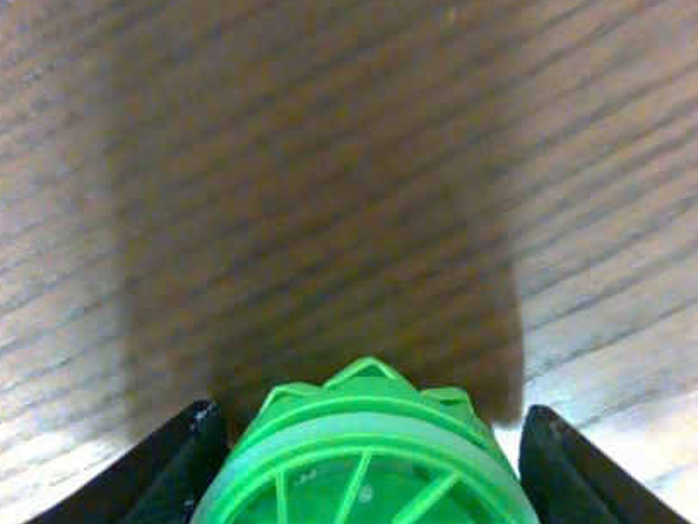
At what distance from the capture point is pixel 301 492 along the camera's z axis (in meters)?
0.08

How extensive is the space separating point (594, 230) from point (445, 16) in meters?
0.04

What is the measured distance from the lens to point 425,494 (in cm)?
7.6

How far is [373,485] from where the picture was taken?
0.08 metres

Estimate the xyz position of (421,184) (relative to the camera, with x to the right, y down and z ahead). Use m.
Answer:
(0.012, -0.013, 0.089)

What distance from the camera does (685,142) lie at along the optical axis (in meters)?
0.09

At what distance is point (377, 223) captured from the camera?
91mm

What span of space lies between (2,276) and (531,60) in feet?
0.30

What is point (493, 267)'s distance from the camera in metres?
0.09

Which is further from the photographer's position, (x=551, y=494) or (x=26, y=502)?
(x=26, y=502)

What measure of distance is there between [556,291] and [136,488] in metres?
0.07

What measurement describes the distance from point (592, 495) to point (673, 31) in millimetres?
69

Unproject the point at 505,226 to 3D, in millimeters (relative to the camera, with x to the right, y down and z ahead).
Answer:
(26, -6, 92)

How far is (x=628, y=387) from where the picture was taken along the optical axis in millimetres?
101

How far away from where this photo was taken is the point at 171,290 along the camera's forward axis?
0.308 feet

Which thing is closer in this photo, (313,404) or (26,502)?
(313,404)

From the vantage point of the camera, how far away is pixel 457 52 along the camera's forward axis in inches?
3.29

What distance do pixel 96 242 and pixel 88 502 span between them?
0.04m

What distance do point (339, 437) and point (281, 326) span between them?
25 mm

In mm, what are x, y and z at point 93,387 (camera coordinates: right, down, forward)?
(-45, 22, 99)
